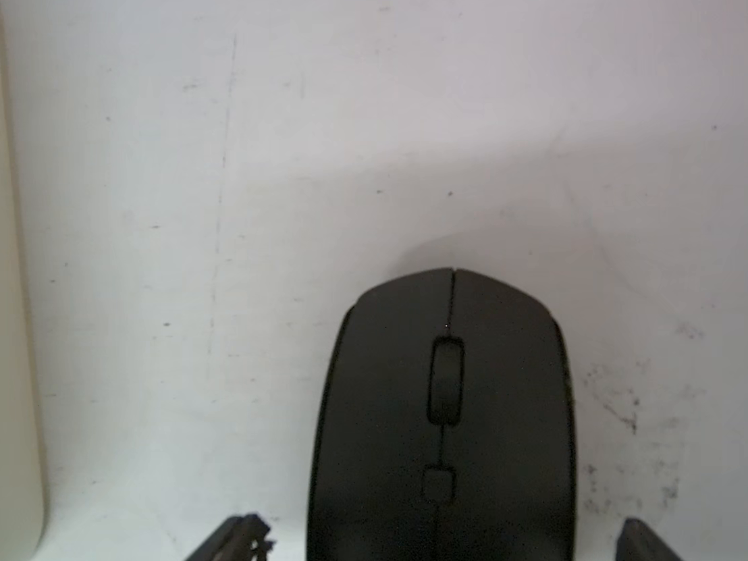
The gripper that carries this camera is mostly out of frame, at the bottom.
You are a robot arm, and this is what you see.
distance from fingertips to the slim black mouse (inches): 0.7
